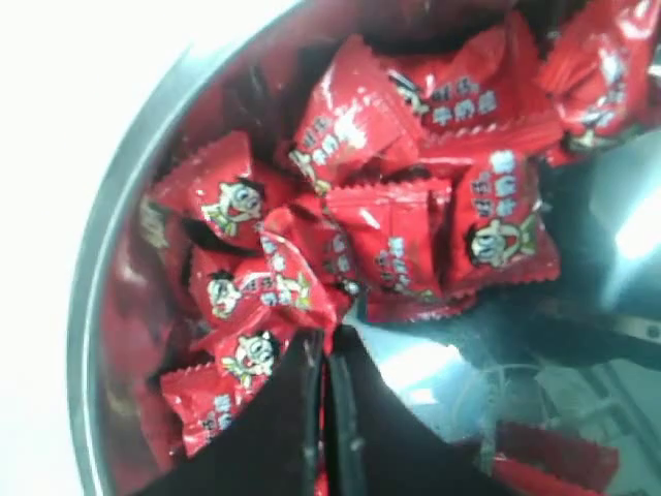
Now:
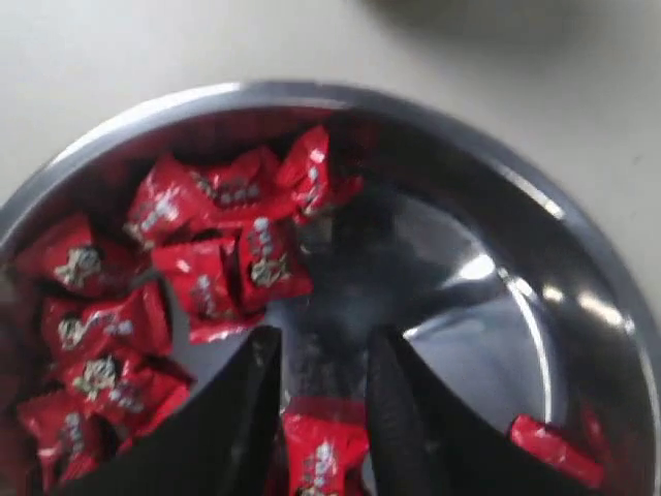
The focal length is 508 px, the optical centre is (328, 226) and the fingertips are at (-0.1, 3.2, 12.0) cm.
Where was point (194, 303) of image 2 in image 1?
[381, 273]
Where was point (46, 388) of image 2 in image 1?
[195, 359]
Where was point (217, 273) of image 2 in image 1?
[419, 235]
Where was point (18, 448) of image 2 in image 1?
[164, 421]
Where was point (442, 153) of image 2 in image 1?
out of view
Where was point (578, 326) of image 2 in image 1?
out of view
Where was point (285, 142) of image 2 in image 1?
[559, 7]
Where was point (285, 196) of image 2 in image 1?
[547, 113]
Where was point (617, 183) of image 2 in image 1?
out of view
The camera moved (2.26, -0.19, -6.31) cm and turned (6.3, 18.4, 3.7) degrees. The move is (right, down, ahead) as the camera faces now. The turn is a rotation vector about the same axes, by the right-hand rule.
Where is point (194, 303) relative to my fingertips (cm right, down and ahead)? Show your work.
Same point in image 1: (381, 273)
Lens distortion: small
With the camera's turn undone = (381, 273) rotated by (-6.3, -18.4, -3.7) degrees = (220, 334)
Parallax in y = 334 - 303 = 31 px
Pixels from centre = 334 - 226 = 108 px
Depth = (focal length * move down - pixels from centre * move ahead) / parallax = (508 * (-0.19) - 108 * (-6.31)) / 31 = (-96.52 - (-681.48)) / 31 = 584.96 / 31 = 18.9 cm
Right of the camera = (x - centre x) * depth / focal length = (194 - 328) * 18.9 / 508 = -5.0 cm
Down from the camera = (y - centre y) * depth / focal length = (303 - 226) * 18.9 / 508 = 2.9 cm
Offset = (right, down, depth) - fingertips = (-5.0, 2.9, 18.9) - (-0.1, 3.2, 12.0) = (-4.9, -0.3, 6.9) cm
Between the fingers? no
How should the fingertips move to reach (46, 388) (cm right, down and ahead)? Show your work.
Same point in image 1: (195, 359)
Lens distortion: small
With the camera's turn undone = (195, 359) rotated by (-6.3, -18.4, -3.7) degrees = (0, 463)
Parallax in y = 463 - 388 = 75 px
Pixels from centre = 463 - 226 = 237 px
Depth = (focal length * move down - pixels from centre * move ahead) / parallax = (508 * (-0.19) - 237 * (-6.31)) / 75 = (-96.52 - (-1495.47)) / 75 = 1398.95 / 75 = 18.7 cm
Right of the camera = (x - centre x) * depth / focal length = (46 - 328) * 18.7 / 508 = -10.4 cm
Down from the camera = (y - centre y) * depth / focal length = (388 - 226) * 18.7 / 508 = 6.0 cm
Offset = (right, down, depth) - fingertips = (-10.4, 6.0, 18.7) - (-0.1, 3.2, 12.0) = (-10.3, 2.8, 6.7) cm
Between the fingers? no
